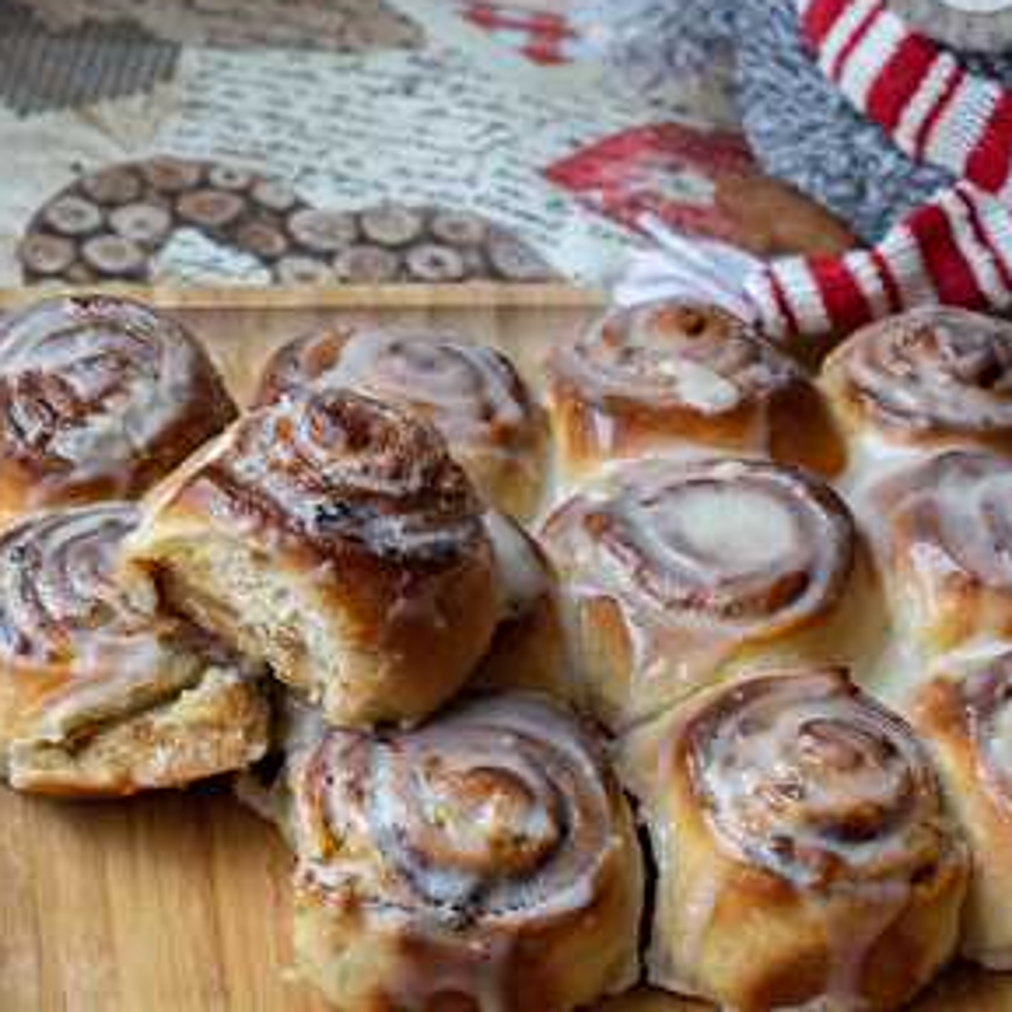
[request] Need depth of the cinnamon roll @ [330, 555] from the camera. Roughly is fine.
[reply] About 82 centimeters.
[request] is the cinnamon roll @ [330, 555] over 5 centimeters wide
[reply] Yes.
